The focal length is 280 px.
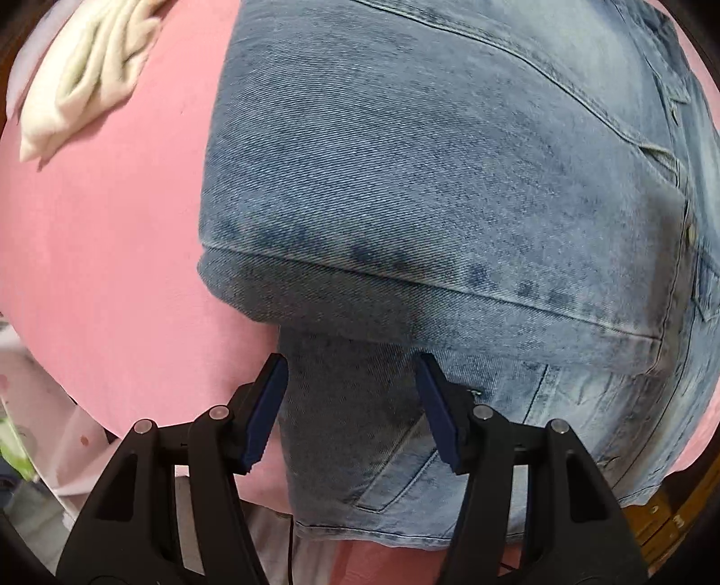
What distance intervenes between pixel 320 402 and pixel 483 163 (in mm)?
132

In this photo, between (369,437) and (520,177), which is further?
(369,437)

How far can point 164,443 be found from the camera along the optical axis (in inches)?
2.36

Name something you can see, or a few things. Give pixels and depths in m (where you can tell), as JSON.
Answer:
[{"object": "denim jacket", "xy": [428, 180], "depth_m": 0.097}, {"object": "cream garment", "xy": [90, 68]}, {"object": "pink bed", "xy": [113, 270]}]

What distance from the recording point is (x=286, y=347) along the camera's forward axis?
0.12 meters

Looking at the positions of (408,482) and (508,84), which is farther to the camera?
(408,482)

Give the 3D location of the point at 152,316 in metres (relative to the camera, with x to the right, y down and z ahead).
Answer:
(-0.130, 0.019, 0.139)

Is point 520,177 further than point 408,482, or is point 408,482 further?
point 408,482

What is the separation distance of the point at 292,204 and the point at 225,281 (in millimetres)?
45

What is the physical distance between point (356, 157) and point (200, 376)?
0.482ft

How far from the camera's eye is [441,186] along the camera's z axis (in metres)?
0.10

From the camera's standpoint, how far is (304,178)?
97mm

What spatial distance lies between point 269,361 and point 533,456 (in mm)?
105

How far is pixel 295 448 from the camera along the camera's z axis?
0.14 meters

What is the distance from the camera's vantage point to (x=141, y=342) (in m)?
0.14

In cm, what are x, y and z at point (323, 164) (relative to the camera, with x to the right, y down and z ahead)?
(-1.3, -4.6, 9.6)

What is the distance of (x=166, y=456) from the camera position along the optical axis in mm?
58

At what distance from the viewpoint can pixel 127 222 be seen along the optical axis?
12.9cm
